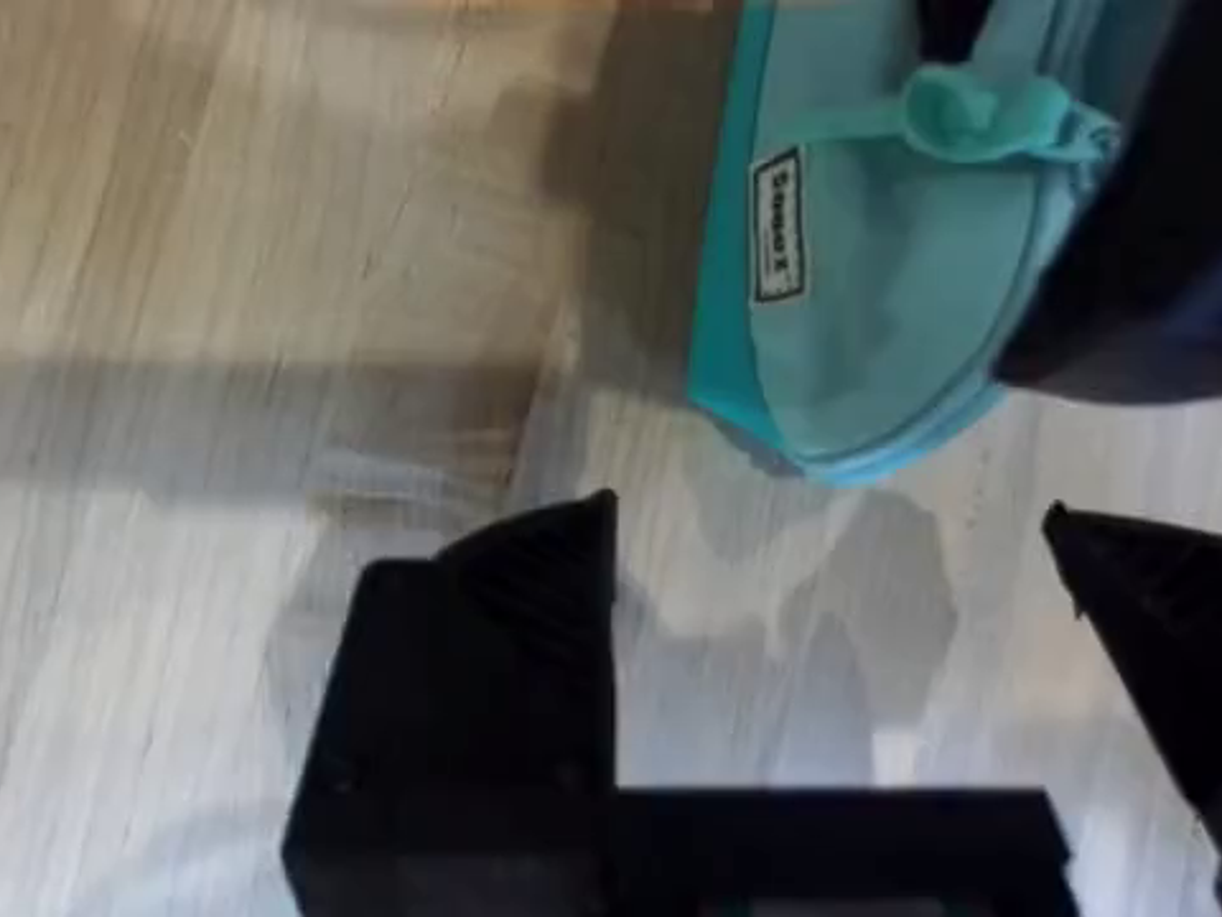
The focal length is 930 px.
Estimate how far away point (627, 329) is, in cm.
24.6
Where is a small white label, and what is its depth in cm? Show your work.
Position in the image: (780, 245)
Endpoints: (780, 156), (780, 299)
Span in the image = 299 - 156 = 143 px
True span ≈ 3.5 cm
Distance = focal length × true span / span in the image = 930 × 3.5 / 143 = 22.8 cm
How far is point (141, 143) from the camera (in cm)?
21.0
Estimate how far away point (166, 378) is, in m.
0.210
